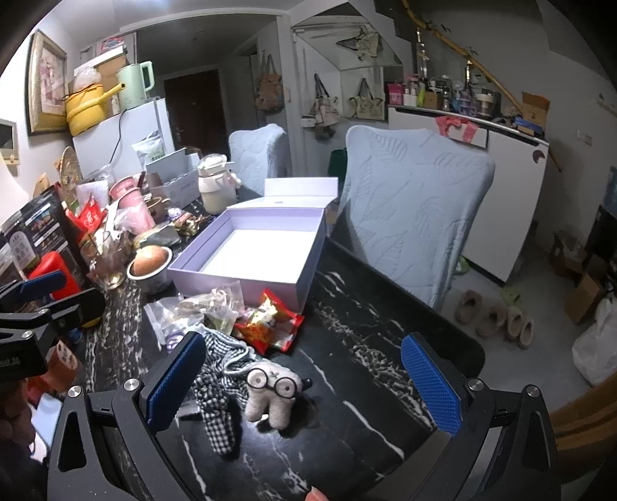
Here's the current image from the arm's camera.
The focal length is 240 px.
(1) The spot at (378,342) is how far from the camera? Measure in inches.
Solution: About 10.9 inches
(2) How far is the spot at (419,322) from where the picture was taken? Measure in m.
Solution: About 0.292 meters
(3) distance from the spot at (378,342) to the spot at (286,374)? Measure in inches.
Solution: About 5.3 inches
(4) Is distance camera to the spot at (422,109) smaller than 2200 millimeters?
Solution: Yes
